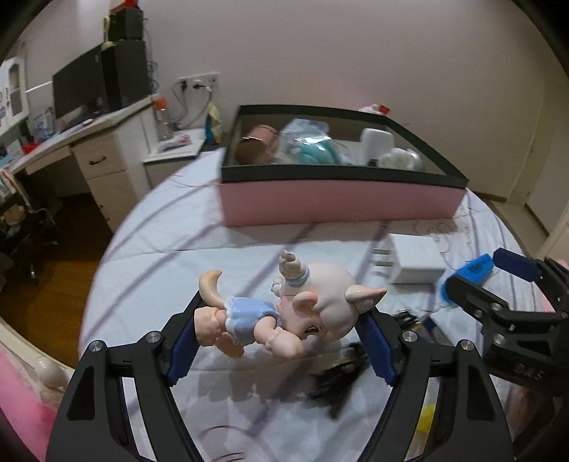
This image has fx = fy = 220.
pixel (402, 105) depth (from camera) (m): 1.118
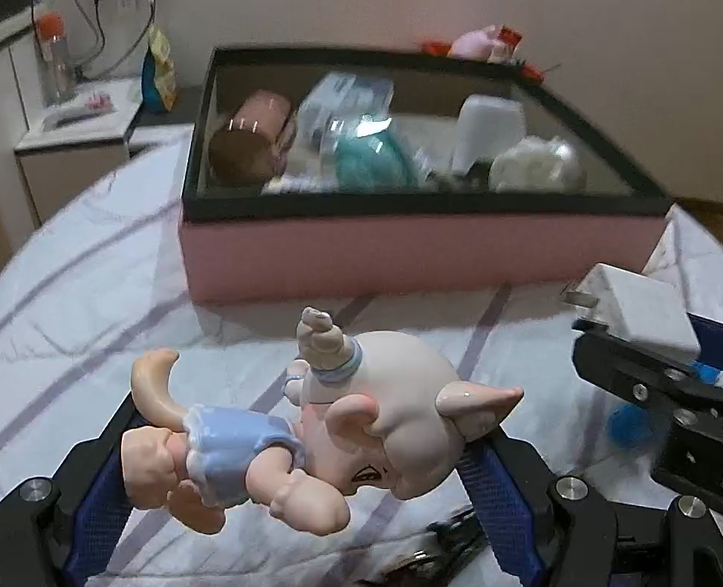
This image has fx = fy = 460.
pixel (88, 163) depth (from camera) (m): 0.896
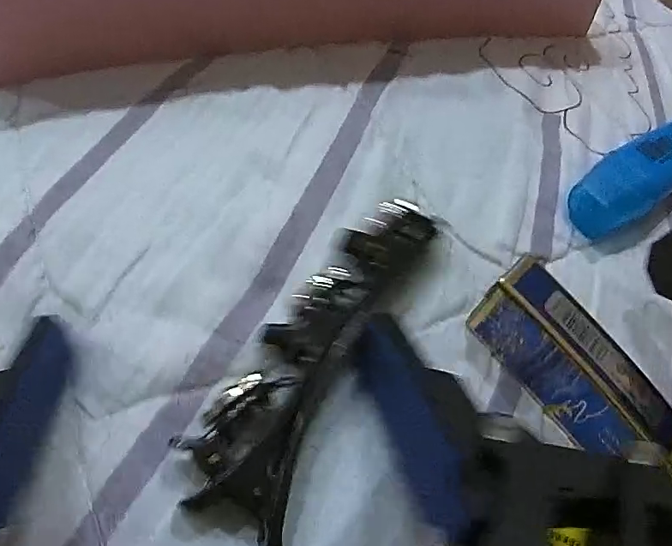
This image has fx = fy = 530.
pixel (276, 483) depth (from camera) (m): 0.097
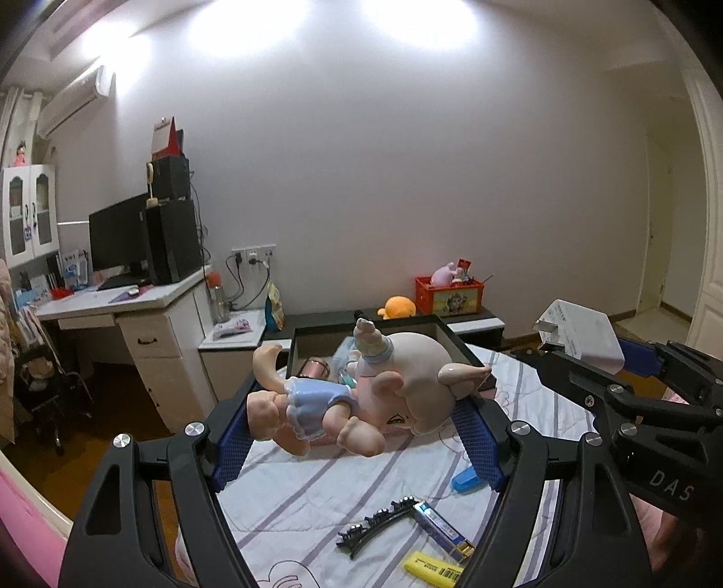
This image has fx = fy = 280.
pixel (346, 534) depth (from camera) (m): 0.188
